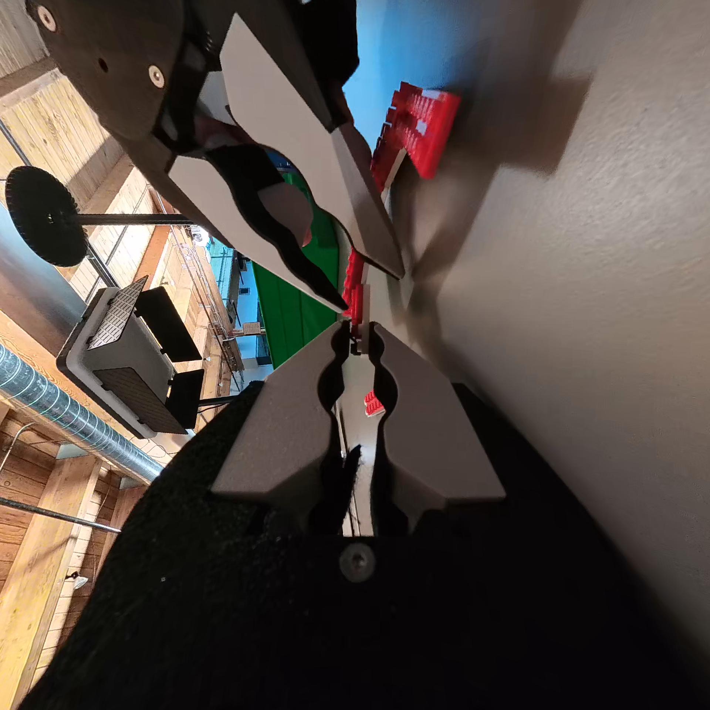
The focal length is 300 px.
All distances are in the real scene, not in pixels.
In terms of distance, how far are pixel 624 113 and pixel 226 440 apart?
0.335ft

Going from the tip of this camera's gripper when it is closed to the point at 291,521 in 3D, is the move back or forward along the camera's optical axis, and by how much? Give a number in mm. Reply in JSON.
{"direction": "back", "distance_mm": 94}

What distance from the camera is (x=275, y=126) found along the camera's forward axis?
0.353 ft

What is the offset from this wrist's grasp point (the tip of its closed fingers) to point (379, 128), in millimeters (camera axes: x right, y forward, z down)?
(15, 24, -119)

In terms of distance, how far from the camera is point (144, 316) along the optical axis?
0.655m

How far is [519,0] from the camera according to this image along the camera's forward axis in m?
0.068

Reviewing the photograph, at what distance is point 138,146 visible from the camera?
0.130 metres

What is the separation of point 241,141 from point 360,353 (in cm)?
11.9

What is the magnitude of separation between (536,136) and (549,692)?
98mm

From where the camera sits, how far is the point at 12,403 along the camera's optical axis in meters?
1.965

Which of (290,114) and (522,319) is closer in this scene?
(522,319)

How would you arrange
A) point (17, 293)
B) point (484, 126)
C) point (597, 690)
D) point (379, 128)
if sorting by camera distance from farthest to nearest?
1. point (17, 293)
2. point (379, 128)
3. point (484, 126)
4. point (597, 690)

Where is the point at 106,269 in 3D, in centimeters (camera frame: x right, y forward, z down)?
(-287.7, 344.6, -99.4)

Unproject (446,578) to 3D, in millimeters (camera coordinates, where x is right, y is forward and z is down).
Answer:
(15, 48, 36)

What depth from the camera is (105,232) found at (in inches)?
162.85

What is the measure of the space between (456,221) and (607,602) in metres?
0.101

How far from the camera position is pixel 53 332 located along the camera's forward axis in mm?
2317

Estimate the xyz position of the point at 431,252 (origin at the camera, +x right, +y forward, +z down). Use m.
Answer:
(0.031, 0.122, -0.042)

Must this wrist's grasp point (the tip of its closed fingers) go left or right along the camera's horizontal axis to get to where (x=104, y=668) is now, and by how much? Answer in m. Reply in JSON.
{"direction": "left", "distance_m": 0.033}

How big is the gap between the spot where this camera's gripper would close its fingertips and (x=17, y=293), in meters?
2.959

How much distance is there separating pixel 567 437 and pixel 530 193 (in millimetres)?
57

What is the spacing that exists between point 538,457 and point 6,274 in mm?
2937

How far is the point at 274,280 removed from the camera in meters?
0.365

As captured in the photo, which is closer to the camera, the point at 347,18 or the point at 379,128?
the point at 347,18

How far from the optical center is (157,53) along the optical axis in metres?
0.101

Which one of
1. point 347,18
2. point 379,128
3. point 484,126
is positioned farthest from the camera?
point 379,128
